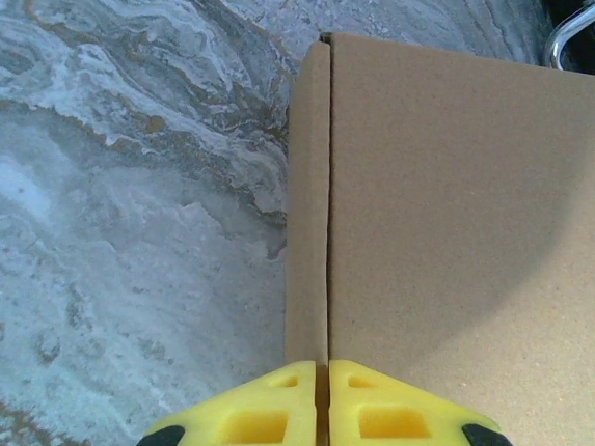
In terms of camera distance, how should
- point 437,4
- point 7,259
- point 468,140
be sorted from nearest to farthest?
point 7,259
point 468,140
point 437,4

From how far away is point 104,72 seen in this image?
0.110m

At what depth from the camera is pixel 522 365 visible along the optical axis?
11.3 cm

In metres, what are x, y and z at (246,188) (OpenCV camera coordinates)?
(-0.016, -0.011, 0.127)

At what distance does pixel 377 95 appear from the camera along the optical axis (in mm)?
106

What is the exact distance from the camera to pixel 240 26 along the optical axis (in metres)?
0.132

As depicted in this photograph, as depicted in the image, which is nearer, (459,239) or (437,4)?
(459,239)

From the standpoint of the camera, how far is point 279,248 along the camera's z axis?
131 millimetres

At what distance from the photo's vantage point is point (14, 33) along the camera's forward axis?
0.101 m

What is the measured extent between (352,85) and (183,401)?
9.6 cm

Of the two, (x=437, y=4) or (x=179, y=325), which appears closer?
(x=179, y=325)

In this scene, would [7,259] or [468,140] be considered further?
[468,140]

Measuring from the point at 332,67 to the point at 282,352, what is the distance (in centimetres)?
8.4

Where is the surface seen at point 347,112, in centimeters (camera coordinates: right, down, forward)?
(1.3, -2.8, 10.3)

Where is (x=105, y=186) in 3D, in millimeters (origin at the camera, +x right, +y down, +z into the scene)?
(-49, -9, 107)

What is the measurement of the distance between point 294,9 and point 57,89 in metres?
0.083

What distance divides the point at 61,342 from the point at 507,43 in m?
0.241

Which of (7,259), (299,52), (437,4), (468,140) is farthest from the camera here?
(437,4)

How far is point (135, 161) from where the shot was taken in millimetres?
112

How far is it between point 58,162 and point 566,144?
0.487 feet

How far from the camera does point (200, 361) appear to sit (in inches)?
4.50

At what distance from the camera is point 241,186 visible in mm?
127
